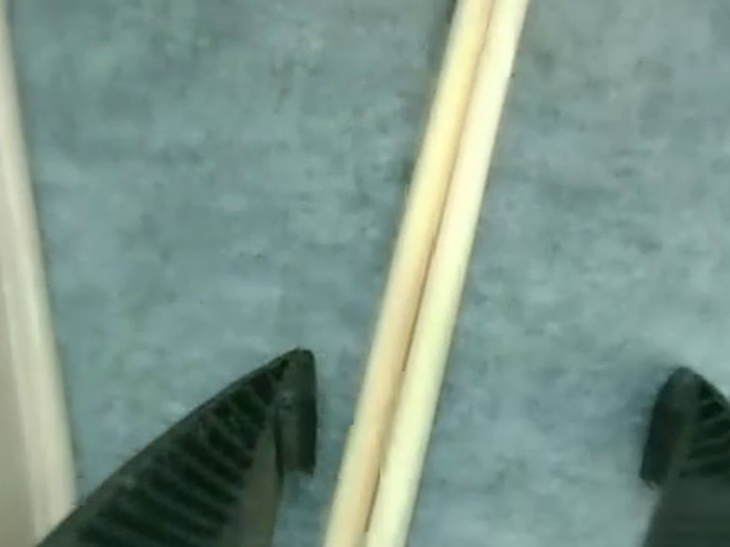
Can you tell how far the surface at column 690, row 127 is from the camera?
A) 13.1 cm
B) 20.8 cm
A
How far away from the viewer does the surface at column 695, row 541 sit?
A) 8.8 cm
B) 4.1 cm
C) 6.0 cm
A
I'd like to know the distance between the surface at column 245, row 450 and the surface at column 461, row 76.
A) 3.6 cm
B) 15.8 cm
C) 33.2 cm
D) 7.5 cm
D
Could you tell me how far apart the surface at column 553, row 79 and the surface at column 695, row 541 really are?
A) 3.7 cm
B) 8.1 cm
B
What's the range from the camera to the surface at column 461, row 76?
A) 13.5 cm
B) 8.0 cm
A
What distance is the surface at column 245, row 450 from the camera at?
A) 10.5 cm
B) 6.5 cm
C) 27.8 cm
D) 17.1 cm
A
